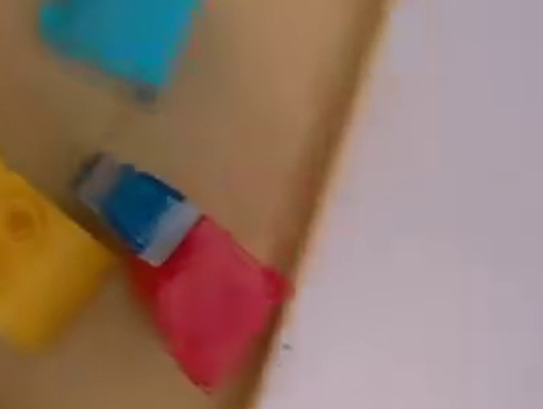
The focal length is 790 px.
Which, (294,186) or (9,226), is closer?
(9,226)

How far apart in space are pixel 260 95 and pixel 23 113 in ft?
0.206

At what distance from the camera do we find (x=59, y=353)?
206mm

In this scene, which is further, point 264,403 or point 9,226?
point 264,403

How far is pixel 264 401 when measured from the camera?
0.216 metres

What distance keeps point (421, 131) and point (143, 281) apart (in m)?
0.091

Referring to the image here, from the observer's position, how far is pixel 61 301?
193 millimetres

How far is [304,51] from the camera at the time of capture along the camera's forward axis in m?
0.218

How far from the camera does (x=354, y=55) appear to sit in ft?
0.722

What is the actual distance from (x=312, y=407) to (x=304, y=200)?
0.058 meters

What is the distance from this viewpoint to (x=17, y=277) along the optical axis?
0.184 m

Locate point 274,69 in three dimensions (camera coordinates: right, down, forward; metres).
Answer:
(0.001, -0.036, 0.217)

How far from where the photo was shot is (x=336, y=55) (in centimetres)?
21.9

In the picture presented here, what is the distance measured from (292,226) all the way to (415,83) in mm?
53

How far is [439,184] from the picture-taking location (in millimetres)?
225

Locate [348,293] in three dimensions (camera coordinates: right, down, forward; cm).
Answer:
(2.2, 2.5, 22.0)

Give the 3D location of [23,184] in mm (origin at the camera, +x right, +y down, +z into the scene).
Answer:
(-59, -5, 185)

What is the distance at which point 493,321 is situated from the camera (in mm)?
228

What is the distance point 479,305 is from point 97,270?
10.9 centimetres

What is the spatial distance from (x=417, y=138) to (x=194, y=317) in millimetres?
88
